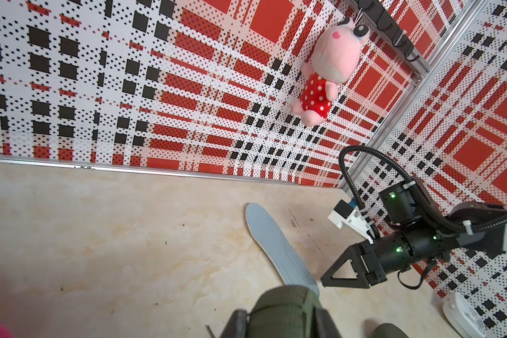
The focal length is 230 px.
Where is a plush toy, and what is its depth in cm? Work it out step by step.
Pixel: (338, 48)
Edges: (311, 61), (346, 81)
Apparent size = sqrt((346 - 311)**2 + (81 - 61)**2) = 40 px
Real size ~ 8.4 cm
Depth = focal length * real size / apparent size = 230 * 8.4 / 40 = 48.3 cm
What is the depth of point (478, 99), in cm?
66.0
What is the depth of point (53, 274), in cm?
26.8
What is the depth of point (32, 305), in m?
0.240
